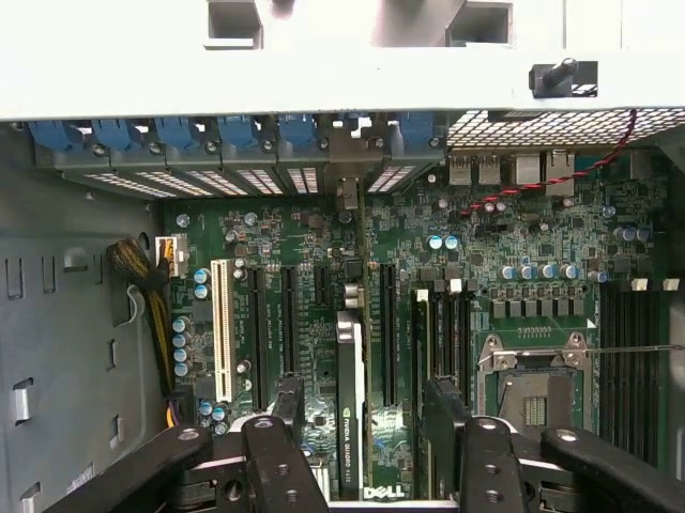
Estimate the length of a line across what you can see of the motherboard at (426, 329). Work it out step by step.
True size ≈ 31.3 cm
Endpoints: (174, 351), (663, 309)
Apparent size = sqrt((663 - 174)^2 + (351 - 309)^2) = 491 px
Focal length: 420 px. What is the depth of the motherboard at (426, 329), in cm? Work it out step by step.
Distance from the camera = focal length * true size / apparent size = 420 * 31.3 / 491 = 26.8 cm
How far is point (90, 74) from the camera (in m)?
0.109
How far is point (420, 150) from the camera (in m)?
0.154
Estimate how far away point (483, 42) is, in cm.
27.0
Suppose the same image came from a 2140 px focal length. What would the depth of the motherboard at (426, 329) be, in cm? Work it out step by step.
Distance from the camera = focal length * true size / apparent size = 2140 * 31.3 / 491 = 136.4 cm
